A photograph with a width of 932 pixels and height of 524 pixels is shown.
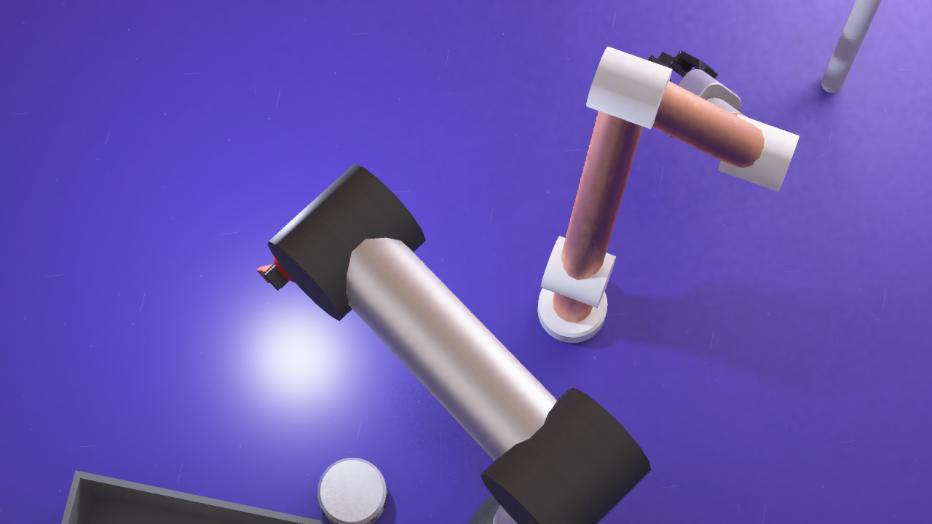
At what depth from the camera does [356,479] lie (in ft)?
8.215

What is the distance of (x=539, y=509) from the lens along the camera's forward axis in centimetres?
186.1

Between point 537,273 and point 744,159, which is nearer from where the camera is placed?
point 744,159

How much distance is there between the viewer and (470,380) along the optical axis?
1.940 meters

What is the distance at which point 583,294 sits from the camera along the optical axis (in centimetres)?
241.7

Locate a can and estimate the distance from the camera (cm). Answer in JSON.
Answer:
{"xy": [352, 492], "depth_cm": 249.9}

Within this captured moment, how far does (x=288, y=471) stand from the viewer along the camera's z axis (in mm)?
2543

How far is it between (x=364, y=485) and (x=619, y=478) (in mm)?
672

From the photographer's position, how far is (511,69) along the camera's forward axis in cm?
270.3

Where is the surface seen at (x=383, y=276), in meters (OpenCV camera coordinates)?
(-0.081, 0.014, 2.004)

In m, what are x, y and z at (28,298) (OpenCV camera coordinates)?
(-0.562, 0.047, 2.610)

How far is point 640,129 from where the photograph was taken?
2181 millimetres

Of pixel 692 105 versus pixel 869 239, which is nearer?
pixel 692 105

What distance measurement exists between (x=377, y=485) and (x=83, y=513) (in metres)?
0.359

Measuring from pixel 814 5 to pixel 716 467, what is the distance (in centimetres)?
64.9

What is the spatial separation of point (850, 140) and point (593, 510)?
0.959 meters

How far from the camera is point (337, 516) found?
2.490 meters

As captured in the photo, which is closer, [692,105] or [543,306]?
[692,105]
